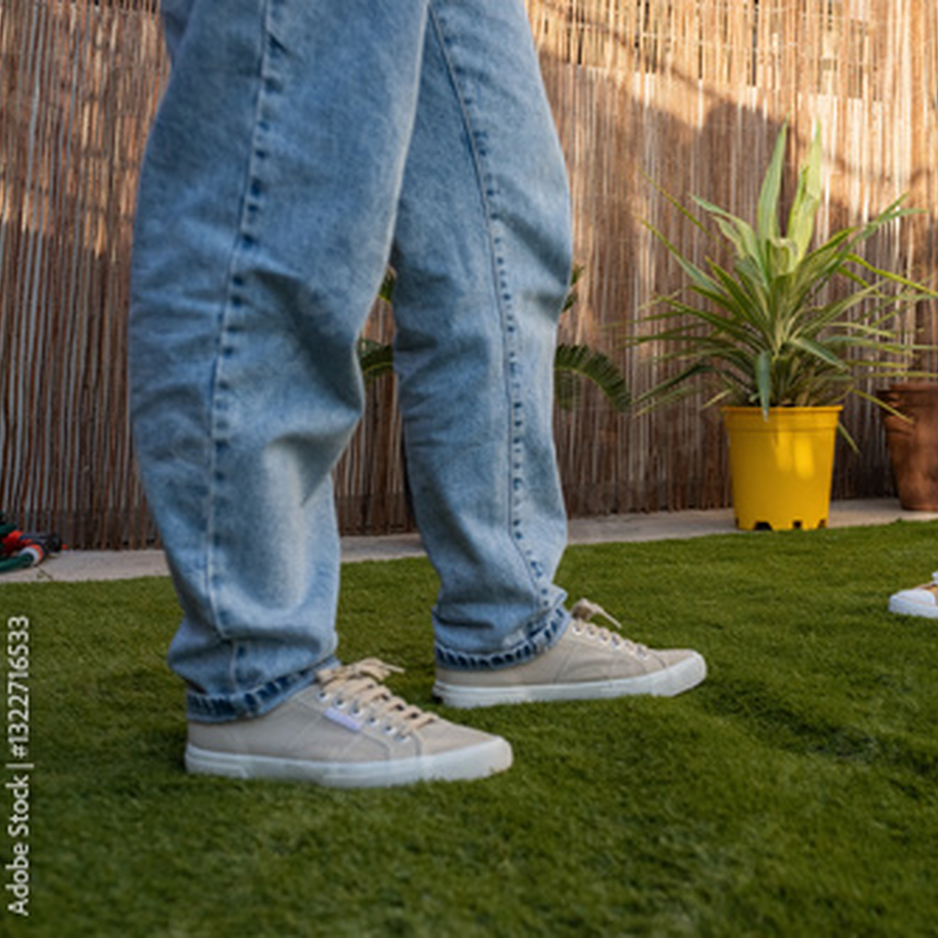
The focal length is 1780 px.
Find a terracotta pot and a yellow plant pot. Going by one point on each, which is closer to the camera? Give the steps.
Terracotta pot: at (936, 447), depth ≈ 384.6 cm
Yellow plant pot: at (782, 464), depth ≈ 349.0 cm
Comparison: 349.0 < 384.6
Closer to the camera: yellow plant pot
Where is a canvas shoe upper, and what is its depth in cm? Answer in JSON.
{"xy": [346, 737], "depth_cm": 151.3}
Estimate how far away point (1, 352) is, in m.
3.110
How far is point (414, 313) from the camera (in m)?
1.643
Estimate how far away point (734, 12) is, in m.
4.014
